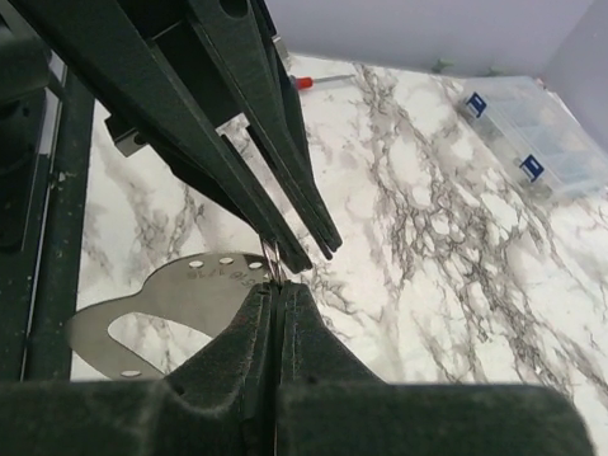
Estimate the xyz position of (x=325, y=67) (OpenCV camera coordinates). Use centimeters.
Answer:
(2.9, -21.6, 67.4)

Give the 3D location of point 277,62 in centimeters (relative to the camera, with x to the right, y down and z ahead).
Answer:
(-1.0, -6.0, 18.1)

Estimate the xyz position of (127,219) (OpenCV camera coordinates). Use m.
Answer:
(-0.156, -0.008, 0.439)

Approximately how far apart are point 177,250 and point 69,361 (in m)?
0.124

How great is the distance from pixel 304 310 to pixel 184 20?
0.302ft

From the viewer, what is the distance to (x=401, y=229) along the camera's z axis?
20.64 inches

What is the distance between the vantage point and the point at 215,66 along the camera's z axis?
0.501ft

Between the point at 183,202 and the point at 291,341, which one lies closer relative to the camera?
the point at 291,341

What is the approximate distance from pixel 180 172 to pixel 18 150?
29.7 cm

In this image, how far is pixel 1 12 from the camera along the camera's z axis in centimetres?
33.6

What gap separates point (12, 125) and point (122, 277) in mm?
151

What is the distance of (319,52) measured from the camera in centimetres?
74.8

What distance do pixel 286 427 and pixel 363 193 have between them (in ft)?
1.695

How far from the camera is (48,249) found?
40.5 cm

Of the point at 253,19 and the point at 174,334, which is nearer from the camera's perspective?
the point at 253,19

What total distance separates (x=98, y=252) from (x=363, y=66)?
0.462m

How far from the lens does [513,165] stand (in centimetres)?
63.2

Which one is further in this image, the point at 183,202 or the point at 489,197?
the point at 489,197

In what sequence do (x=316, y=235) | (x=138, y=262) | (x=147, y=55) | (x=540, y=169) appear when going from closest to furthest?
(x=147, y=55)
(x=316, y=235)
(x=138, y=262)
(x=540, y=169)

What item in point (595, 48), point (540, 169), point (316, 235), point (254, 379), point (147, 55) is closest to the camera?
point (254, 379)

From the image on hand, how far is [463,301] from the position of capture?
0.485 metres

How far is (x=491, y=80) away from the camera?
688 mm

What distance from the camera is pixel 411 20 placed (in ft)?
2.417
